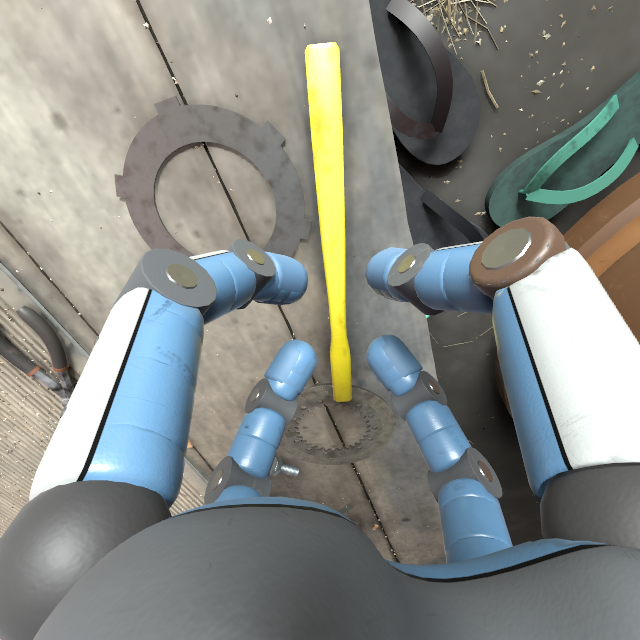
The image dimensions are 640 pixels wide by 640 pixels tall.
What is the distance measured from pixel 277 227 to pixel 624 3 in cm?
41.1

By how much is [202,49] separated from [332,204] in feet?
0.290

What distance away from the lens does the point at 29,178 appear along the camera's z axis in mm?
187

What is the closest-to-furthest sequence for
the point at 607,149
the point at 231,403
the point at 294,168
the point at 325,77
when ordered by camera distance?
1. the point at 325,77
2. the point at 294,168
3. the point at 231,403
4. the point at 607,149

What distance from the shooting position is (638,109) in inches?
14.07

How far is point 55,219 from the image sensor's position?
0.655ft

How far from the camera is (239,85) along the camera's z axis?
162 mm

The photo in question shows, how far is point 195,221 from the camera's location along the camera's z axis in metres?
0.200

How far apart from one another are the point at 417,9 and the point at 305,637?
41.8cm

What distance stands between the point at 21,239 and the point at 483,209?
456 millimetres

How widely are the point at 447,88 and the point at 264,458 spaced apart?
1.186 ft

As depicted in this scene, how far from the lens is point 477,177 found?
41.1cm

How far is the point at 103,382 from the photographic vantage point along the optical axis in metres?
0.063

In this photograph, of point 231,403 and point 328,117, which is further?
point 231,403

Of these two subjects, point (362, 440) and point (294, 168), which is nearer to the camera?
point (294, 168)

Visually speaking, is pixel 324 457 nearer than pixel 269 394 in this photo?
No

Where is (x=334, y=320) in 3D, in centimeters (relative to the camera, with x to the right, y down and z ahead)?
(0.9, 0.0, 21.1)

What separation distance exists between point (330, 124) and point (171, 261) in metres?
0.110

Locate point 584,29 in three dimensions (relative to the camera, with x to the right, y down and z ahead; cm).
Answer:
(25.5, -28.1, 33.2)

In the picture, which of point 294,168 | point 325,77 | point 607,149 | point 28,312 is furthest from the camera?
point 607,149

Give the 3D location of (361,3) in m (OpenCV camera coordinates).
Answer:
(0.017, -0.133, 0.145)

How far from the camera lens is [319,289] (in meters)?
0.225

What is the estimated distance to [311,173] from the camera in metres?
0.184
